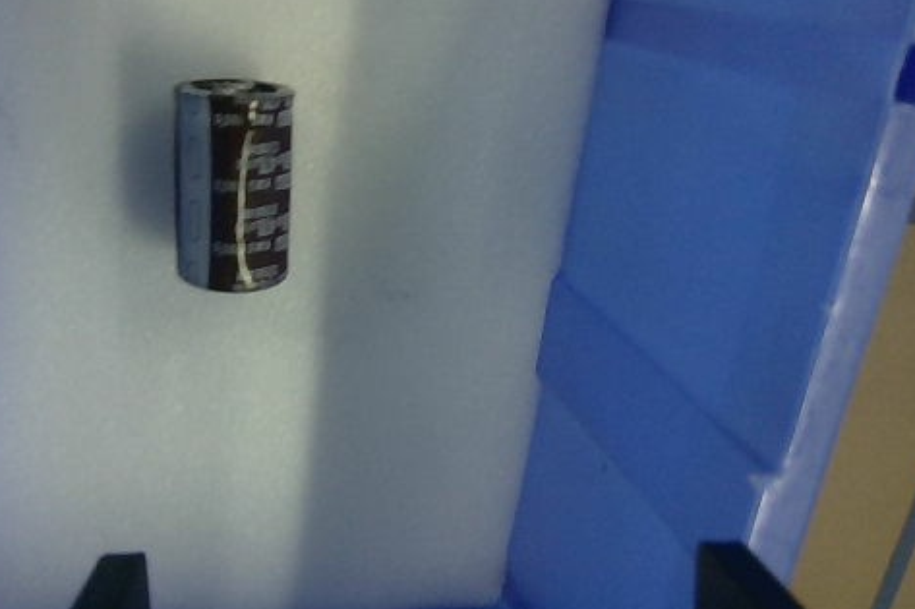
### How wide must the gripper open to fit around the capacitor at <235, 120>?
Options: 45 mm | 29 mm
29 mm

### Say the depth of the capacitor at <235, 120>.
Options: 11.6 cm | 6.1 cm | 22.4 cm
22.4 cm

